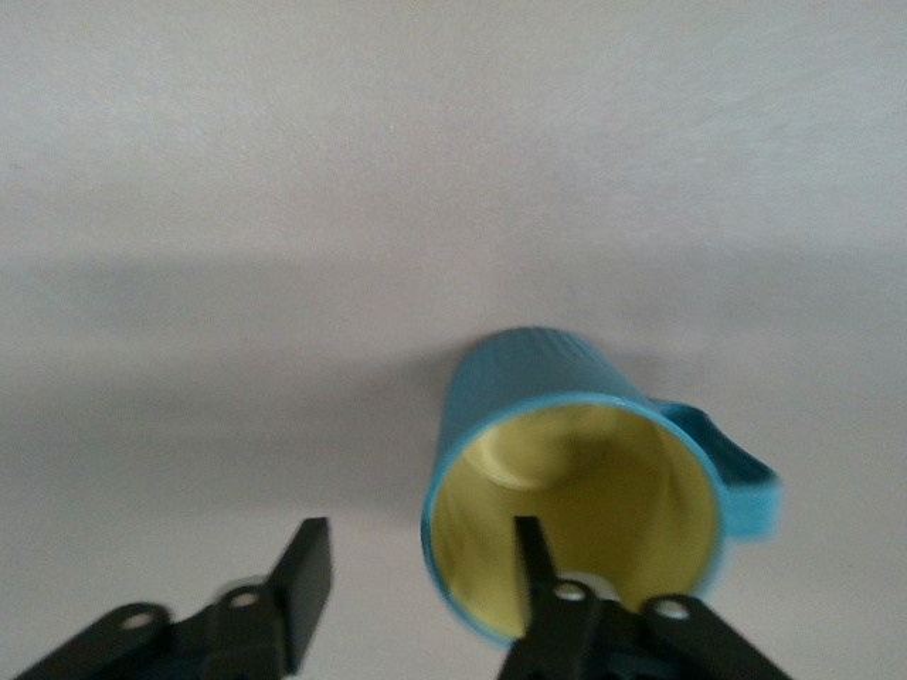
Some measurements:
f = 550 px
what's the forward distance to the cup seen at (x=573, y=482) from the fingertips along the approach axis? The axial distance from the jaws to the cup seen at (x=573, y=482) is 8.3cm.
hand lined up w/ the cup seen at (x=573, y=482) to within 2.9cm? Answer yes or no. No.
